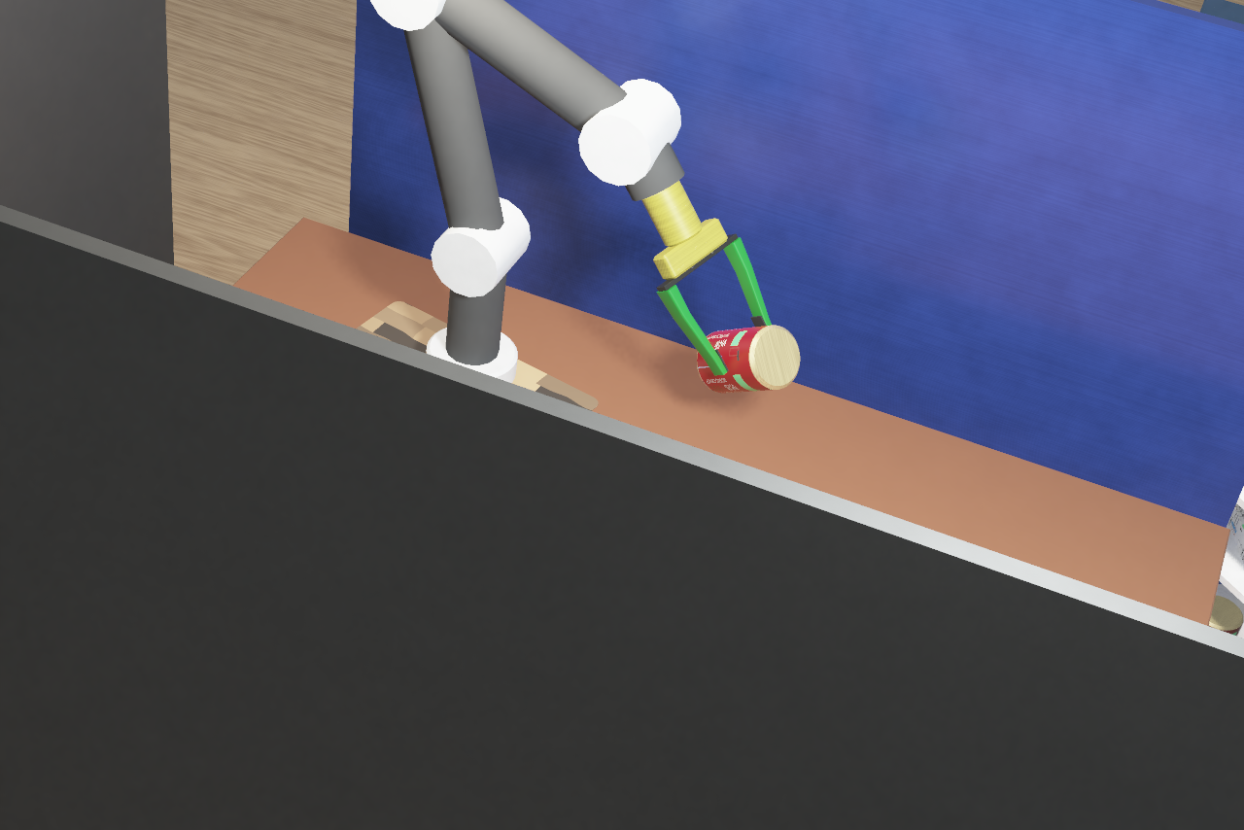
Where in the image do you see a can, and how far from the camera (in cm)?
(752,360), 219.6 cm

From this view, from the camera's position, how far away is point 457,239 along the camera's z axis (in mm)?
2266

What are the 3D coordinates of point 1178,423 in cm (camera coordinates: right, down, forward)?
(72.0, 1.1, 250.5)

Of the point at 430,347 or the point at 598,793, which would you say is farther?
the point at 430,347

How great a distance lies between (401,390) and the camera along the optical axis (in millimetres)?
1536

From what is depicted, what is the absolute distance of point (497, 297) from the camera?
233.9 centimetres

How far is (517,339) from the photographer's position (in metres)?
2.502

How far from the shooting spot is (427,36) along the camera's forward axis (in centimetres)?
214.1

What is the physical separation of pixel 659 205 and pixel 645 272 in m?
0.515

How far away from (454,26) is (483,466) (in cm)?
74.6

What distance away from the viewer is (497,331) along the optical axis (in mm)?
2379

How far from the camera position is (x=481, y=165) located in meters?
2.237

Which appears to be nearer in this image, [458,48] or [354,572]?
[354,572]

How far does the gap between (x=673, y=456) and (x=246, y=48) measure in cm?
360.0

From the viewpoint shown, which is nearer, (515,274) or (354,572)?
(354,572)

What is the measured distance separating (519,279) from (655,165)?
660 millimetres

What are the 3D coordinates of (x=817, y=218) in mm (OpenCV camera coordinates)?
(257, -258, 2537)

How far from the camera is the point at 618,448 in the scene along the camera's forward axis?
1.484m
